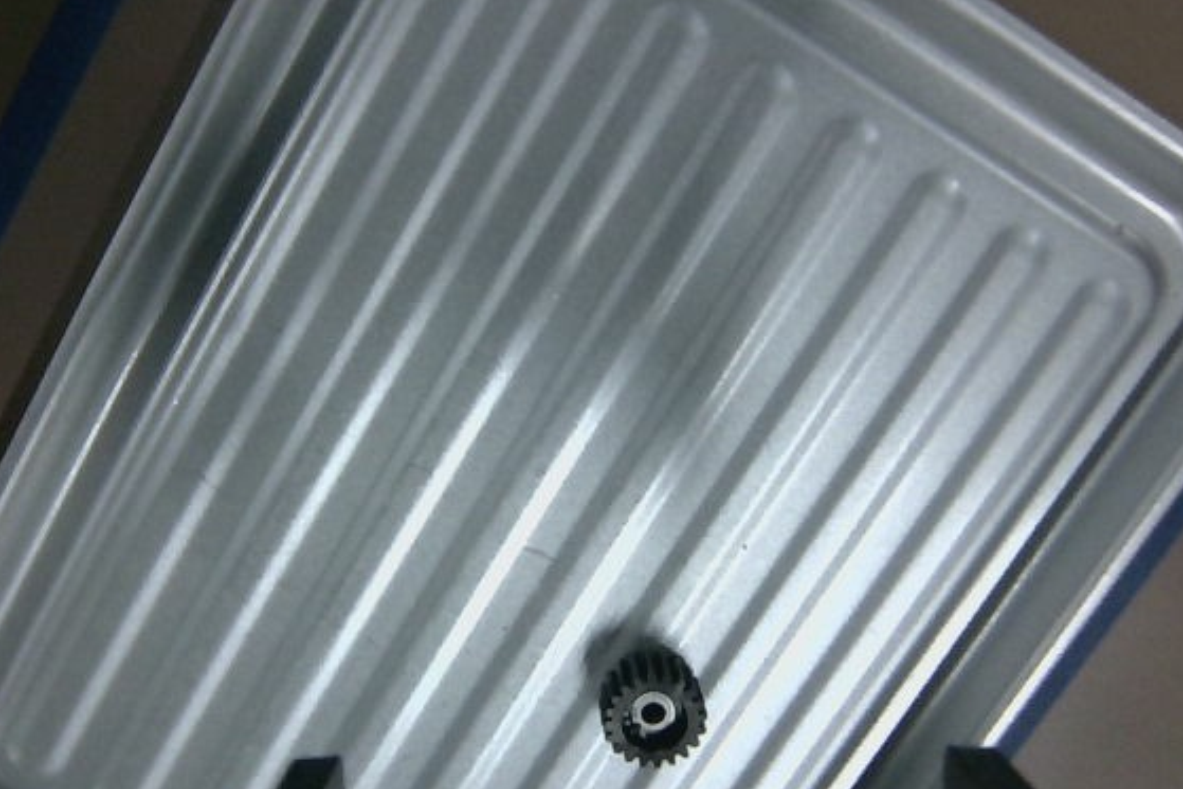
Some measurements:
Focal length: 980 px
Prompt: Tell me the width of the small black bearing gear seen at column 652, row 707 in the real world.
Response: About 0.9 in.

